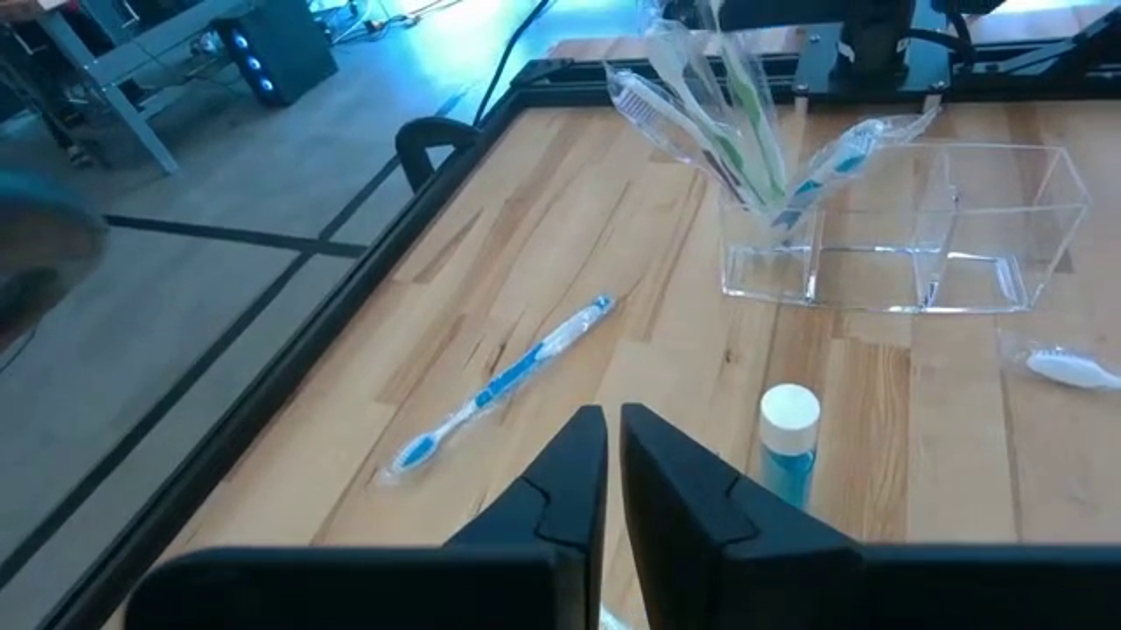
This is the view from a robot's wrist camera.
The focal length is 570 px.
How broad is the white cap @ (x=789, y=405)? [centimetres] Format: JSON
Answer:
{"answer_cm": 2.1}
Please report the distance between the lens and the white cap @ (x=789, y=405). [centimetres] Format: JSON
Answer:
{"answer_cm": 22.9}
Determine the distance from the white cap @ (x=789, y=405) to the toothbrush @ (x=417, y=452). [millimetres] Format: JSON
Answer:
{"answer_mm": 221}
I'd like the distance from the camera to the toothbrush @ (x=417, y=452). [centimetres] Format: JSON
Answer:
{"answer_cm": 34.8}
